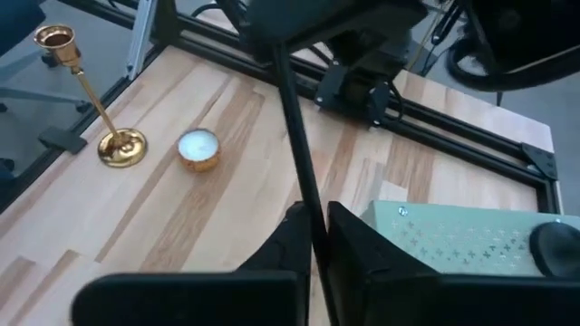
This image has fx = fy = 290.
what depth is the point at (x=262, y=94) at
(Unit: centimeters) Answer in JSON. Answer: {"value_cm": 53.7}
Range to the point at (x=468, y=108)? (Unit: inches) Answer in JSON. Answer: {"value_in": 23.4}
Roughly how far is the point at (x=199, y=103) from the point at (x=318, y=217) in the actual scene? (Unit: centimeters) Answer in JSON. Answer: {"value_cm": 45.7}
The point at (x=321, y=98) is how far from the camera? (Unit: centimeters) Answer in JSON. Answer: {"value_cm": 51.8}
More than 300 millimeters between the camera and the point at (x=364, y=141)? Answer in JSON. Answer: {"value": true}
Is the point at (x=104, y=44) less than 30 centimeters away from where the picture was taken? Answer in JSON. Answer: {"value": false}
